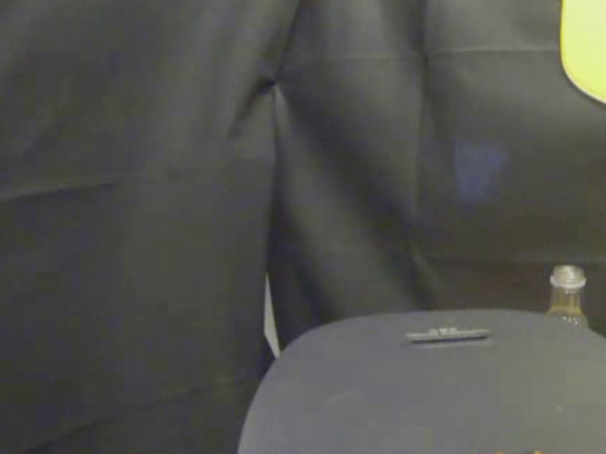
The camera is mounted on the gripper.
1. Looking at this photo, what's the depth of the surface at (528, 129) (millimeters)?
approximately 627 mm
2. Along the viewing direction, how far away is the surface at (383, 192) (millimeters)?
approximately 800 mm
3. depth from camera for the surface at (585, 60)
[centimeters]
approximately 56.0 cm
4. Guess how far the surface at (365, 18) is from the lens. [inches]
approximately 32.3 in
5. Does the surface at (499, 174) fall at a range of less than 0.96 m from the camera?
yes
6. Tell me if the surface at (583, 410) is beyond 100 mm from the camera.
yes
